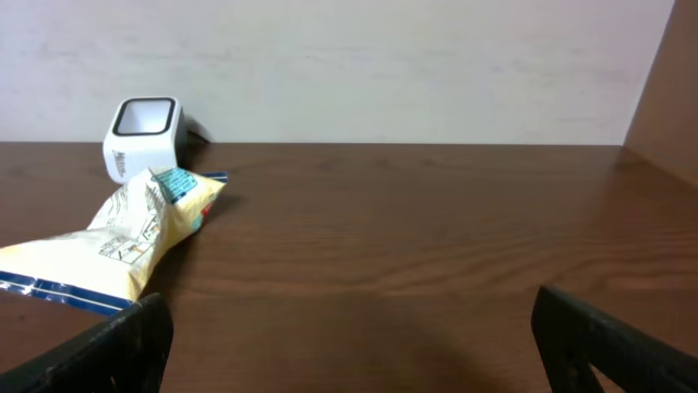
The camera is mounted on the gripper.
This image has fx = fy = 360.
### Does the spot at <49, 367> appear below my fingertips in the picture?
Yes.

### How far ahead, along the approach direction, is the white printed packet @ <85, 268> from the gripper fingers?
0.14 m.

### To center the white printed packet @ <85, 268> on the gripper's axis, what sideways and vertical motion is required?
Left 0.20 m, then down 0.09 m.

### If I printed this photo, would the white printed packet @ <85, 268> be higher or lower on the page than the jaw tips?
Higher.

